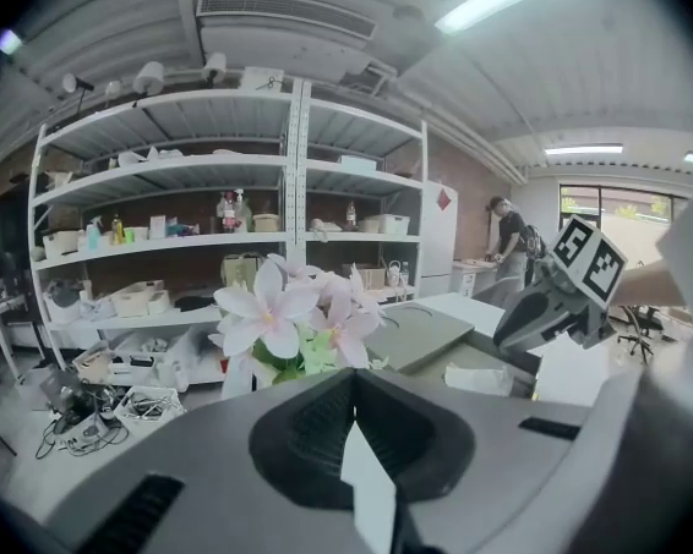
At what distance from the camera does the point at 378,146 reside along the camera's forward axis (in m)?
1.481

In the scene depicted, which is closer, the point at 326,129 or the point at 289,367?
the point at 289,367

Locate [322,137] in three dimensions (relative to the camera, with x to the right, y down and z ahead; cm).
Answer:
(-20.2, -117.5, 134.2)

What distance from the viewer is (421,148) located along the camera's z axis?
1.231 m

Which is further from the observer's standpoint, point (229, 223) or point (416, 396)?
point (229, 223)

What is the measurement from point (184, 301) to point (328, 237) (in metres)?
1.025

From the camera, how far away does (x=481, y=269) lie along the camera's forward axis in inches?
82.04

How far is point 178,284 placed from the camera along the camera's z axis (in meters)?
1.260

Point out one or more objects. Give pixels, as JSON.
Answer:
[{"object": "white box", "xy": [572, 369]}]

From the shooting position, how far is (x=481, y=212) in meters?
2.753

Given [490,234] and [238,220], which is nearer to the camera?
[238,220]

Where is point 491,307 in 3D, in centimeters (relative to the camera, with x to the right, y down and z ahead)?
(52.6, 10.9, 56.5)

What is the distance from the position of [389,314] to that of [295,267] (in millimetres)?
263

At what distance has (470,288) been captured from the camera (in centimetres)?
205.9

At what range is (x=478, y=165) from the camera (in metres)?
2.511

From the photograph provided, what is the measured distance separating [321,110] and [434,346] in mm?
1400

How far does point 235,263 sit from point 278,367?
0.938 m

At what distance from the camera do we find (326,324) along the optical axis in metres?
0.149
